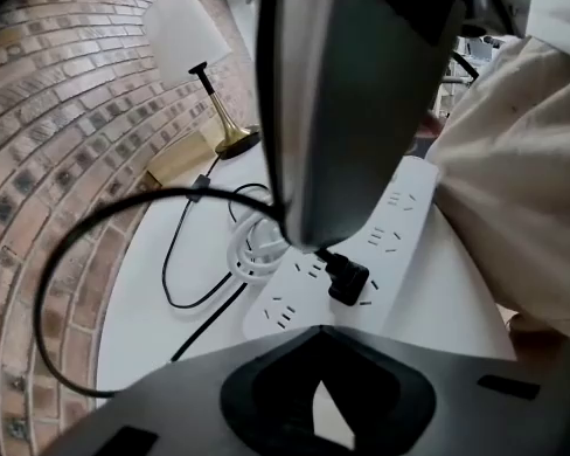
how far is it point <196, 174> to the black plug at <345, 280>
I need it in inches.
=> 18.8
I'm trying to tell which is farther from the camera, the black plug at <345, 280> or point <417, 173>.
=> point <417, 173>
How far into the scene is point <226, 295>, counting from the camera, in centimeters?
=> 18.6
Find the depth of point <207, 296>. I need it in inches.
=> 7.3
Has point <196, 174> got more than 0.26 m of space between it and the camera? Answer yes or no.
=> Yes
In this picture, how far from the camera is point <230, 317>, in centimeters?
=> 16.7
